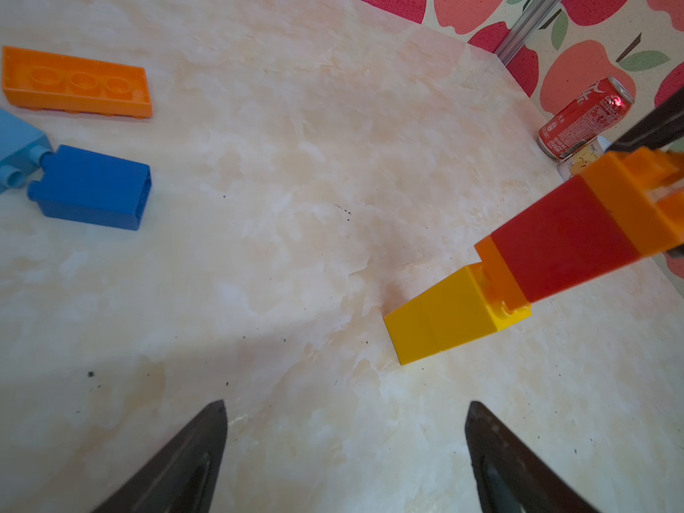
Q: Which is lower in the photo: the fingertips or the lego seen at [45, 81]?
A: the fingertips
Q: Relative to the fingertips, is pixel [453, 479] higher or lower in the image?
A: lower
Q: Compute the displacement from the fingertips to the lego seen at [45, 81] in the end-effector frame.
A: left 17.0 cm, up 9.5 cm, forward 12.3 cm
